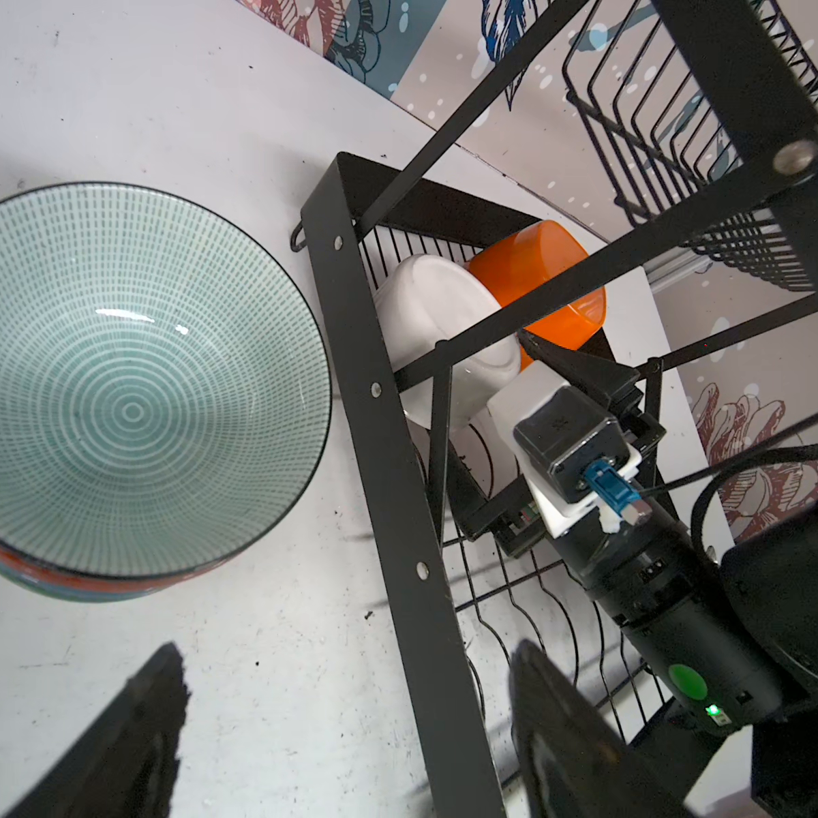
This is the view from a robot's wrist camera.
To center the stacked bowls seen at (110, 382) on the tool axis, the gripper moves 8 cm left and 2 cm up.
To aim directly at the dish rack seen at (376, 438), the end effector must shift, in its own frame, down.
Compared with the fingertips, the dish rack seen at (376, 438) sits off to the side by 2 cm right.
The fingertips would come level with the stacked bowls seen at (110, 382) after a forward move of 9 cm.
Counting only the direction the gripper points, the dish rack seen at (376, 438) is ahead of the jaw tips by 17 cm.
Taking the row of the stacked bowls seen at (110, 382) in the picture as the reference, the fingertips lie below it.
